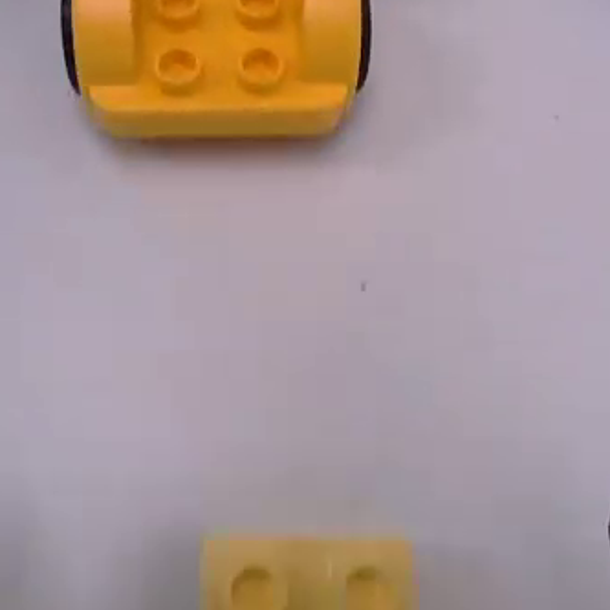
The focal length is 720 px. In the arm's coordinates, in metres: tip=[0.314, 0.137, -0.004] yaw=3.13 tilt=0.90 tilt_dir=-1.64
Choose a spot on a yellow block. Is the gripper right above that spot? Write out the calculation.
Yellow block: at (308, 599)
Going straight down, the gripper lands at: (254, 524)
Offset right in the picture ≈ 0.007 m
Offset up in the picture ≈ -0.012 m
Picture right, in the arm's axes = (cos(yaw), sin(yaw)) = (cos(3.13), sin(3.13)) = (-1.000, 0.012)
Picture up, in the arm's axes = (-sin(yaw), cos(yaw)) = (-0.012, -1.000)
Move = offset right × picture right + offset up × picture up = 0.007 × (-1.000, 0.012) + (-0.012) × (-0.012, -1.000) = (-0.007, 0.012) m
Goal = tip + move = (0.314, 0.137) + (-0.007, 0.012) = (0.307, 0.149) m
Length of the move = √((-0.007)² + 0.012²) = 0.014 m
Lined up (within 0.02 m)? 0.014 < 0.02, so yes
